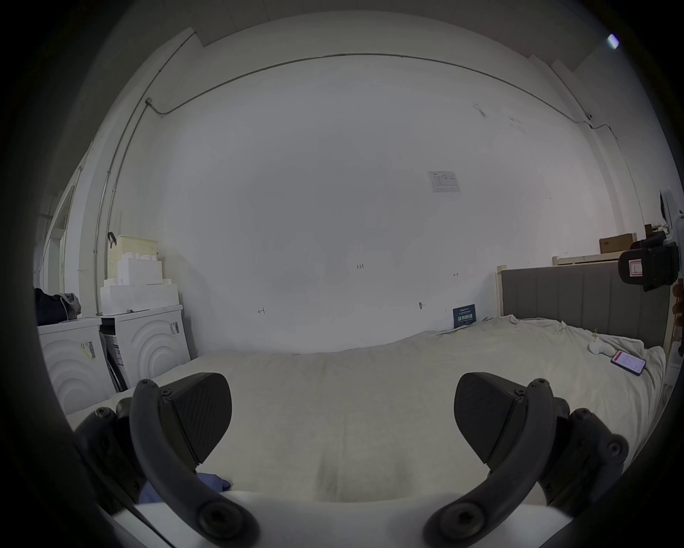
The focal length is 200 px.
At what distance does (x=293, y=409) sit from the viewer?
0.528 metres

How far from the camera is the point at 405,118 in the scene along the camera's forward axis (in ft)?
3.962

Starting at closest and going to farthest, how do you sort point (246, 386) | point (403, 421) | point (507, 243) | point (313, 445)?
point (313, 445)
point (403, 421)
point (246, 386)
point (507, 243)

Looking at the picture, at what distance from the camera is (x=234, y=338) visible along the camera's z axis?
1194mm

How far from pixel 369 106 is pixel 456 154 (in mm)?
769

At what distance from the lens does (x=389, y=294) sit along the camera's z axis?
1.179 m

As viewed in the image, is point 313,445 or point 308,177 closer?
point 313,445

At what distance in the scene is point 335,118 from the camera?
1224 mm

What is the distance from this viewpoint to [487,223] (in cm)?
117.4

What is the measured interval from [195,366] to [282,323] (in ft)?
1.962

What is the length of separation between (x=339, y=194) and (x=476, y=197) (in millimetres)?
990

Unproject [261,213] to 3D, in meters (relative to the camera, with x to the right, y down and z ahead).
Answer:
(-0.533, -0.403, 1.219)

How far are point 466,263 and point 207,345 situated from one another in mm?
1882

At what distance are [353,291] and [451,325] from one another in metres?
0.675

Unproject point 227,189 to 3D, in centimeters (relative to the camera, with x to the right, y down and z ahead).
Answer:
(-83.6, -61.4, 123.2)

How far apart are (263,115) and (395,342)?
1.952m

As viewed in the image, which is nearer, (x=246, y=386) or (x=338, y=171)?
(x=246, y=386)

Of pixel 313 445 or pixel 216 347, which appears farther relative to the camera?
pixel 216 347

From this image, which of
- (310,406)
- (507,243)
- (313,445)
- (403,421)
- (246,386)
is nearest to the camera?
(313,445)

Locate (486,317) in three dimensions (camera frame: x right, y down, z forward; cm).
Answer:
(94.4, 27.9, 108.9)

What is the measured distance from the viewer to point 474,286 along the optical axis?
1.165 meters

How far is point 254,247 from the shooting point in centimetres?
121.4

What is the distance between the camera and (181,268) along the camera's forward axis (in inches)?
48.38
